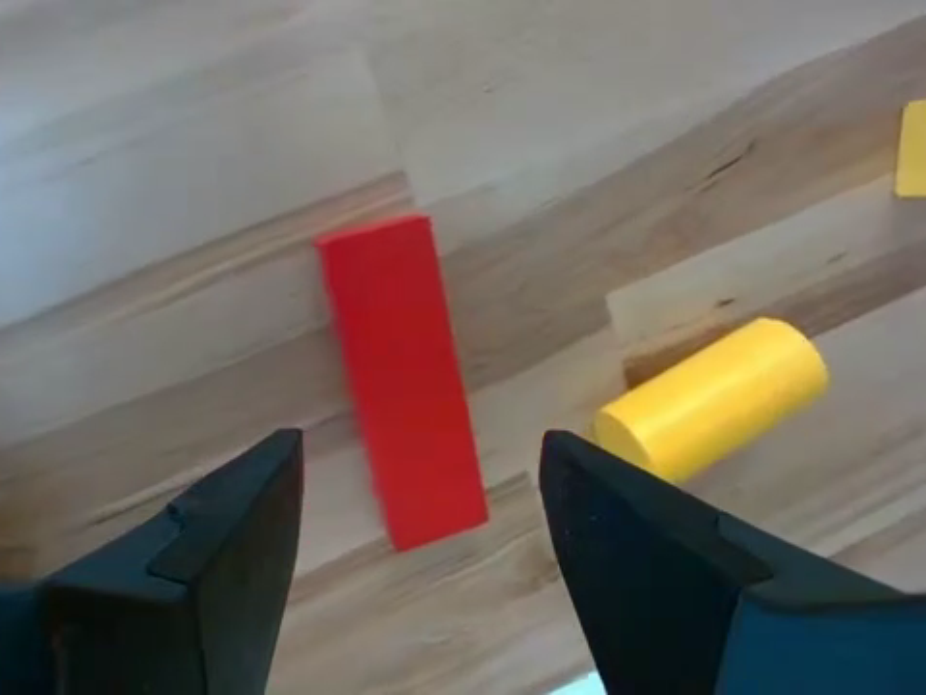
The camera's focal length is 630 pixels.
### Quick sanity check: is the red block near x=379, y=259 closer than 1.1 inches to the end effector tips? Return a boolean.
false

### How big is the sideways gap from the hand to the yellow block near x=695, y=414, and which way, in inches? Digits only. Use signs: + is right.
3

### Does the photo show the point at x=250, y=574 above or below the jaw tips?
below

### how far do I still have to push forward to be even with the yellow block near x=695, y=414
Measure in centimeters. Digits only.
6

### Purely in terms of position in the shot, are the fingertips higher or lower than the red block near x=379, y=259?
lower

